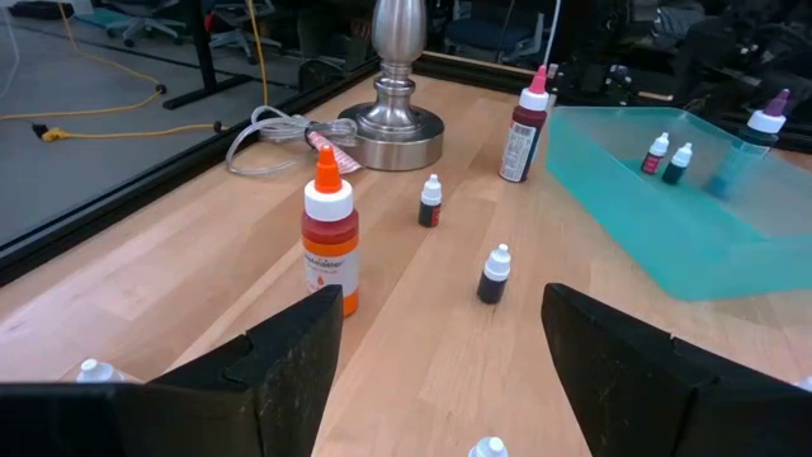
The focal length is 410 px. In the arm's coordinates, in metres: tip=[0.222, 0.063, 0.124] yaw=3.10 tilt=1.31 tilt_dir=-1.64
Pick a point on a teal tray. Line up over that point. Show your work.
Teal tray: at (680, 240)
Spot straight below the gripper: below the picture
Gap right in the picture ≈ 0.207 m
Gap up in the picture ≈ 0.177 m
Picture right, in the arm's axes = (cos(yaw), sin(yaw)) = (cos(3.10), sin(3.10)) = (-0.999, 0.042)
Picture up, in the arm's axes = (-sin(yaw), cos(yaw)) = (-0.042, -0.999)
Move = gap right × picture right + gap up × picture up = 0.207 × (-0.999, 0.042) + 0.177 × (-0.042, -0.999) = (-0.214, -0.168) m
New position = tip + move = (0.222, 0.063) + (-0.214, -0.168) = (0.008, -0.105) m
Length of the move = √((-0.214)² + (-0.168)²) = 0.272 m
Lined up before moving (within 0.02 m)? 0.272 ≥ 0.02, so no
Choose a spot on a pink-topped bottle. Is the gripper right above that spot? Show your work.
Pink-topped bottle: at (530, 109)
Spot straight below the gripper: below the picture
Gap right in the picture ≈ 0.113 m
Gap up in the picture ≈ 0.325 m
Picture right, in the arm's axes = (cos(yaw), sin(yaw)) = (cos(3.10), sin(3.10)) = (-0.999, 0.042)
Picture up, in the arm's axes = (-sin(yaw), cos(yaw)) = (-0.042, -0.999)
Move = gap right × picture right + gap up × picture up = 0.113 × (-0.999, 0.042) + 0.325 × (-0.042, -0.999) = (-0.127, -0.320) m
New position = tip + move = (0.222, 0.063) + (-0.127, -0.320) = (0.095, -0.257) m
Length of the move = √((-0.127)² + (-0.320)²) = 0.344 m
Lined up (within 0.02 m)? 0.344 ≥ 0.02, so no
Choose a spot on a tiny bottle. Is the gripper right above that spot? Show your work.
Tiny bottle: at (433, 188)
Spot straight below the gripper: below the picture
Gap right in the picture ≈ 0.018 m
Gap up in the picture ≈ 0.238 m
Picture right, in the arm's axes = (cos(yaw), sin(yaw)) = (cos(3.10), sin(3.10)) = (-0.999, 0.042)
Picture up, in the arm's axes = (-sin(yaw), cos(yaw)) = (-0.042, -0.999)
Move = gap right × picture right + gap up × picture up = 0.018 × (-0.999, 0.042) + 0.238 × (-0.042, -0.999) = (-0.028, -0.237) m
New position = tip + move = (0.222, 0.063) + (-0.028, -0.237) = (0.194, -0.174) m
Length of the move = √((-0.028)² + (-0.237)²) = 0.239 m
Lined up (within 0.02 m)? 0.239 ≥ 0.02, so no
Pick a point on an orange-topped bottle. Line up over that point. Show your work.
Orange-topped bottle: at (331, 215)
Spot straight below the gripper: below the picture
Gap right in the picture ≈ -0.050 m
Gap up in the picture ≈ 0.118 m
Picture right, in the arm's axes = (cos(yaw), sin(yaw)) = (cos(3.10), sin(3.10)) = (-0.999, 0.042)
Picture up, in the arm's axes = (-sin(yaw), cos(yaw)) = (-0.042, -0.999)
Move = gap right × picture right + gap up × picture up = -0.050 × (-0.999, 0.042) + 0.118 × (-0.042, -0.999) = (0.045, -0.120) m
New position = tip + move = (0.222, 0.063) + (0.045, -0.120) = (0.267, -0.057) m
Length of the move = √(0.045² + (-0.120)²) = 0.128 m
Lined up before moving (within 0.02 m)? 0.128 ≥ 0.02, so no
